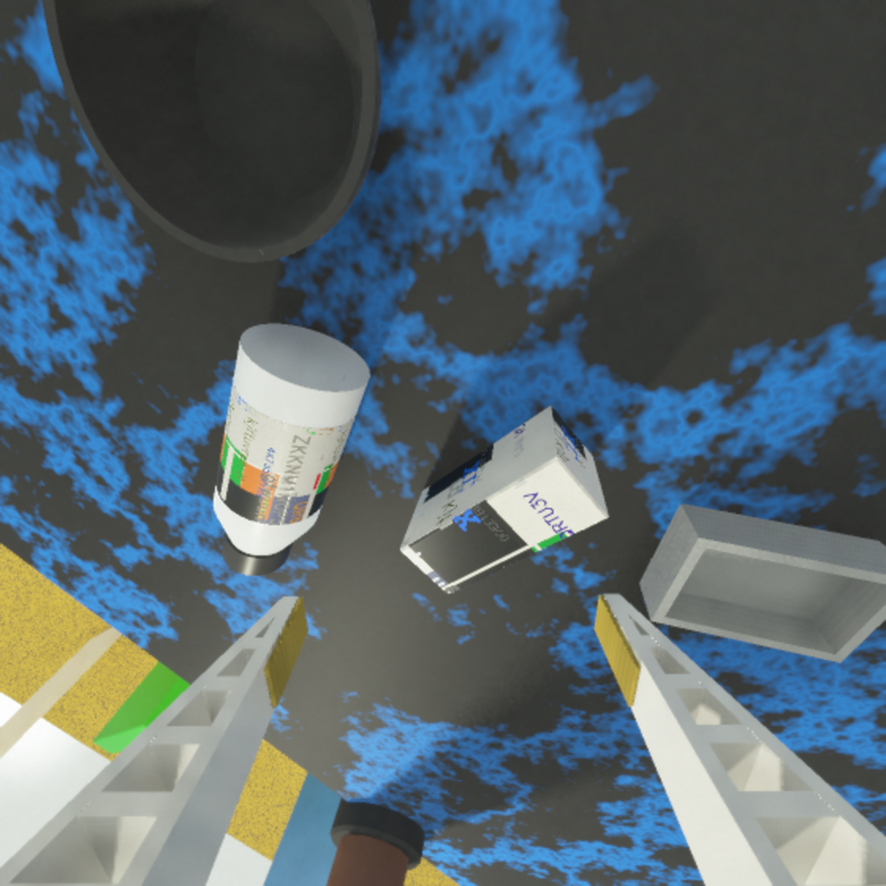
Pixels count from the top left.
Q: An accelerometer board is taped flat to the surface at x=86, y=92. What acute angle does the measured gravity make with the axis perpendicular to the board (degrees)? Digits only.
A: 82
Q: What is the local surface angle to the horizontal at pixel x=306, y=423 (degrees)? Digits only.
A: 32
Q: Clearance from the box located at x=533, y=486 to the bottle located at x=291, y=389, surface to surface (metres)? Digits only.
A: 0.04
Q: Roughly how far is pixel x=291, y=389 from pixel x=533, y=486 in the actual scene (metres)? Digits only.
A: 0.08
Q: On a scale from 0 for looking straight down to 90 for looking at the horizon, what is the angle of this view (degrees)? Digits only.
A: 31
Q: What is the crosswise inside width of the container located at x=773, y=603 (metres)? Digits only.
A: 0.04
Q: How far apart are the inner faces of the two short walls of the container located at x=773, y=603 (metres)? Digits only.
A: 0.07
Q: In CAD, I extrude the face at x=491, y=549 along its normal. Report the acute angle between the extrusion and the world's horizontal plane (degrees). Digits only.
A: 90
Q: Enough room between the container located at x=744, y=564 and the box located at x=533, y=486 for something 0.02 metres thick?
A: yes
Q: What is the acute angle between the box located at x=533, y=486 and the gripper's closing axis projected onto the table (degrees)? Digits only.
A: 41
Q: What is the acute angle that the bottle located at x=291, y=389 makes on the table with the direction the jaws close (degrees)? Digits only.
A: 65
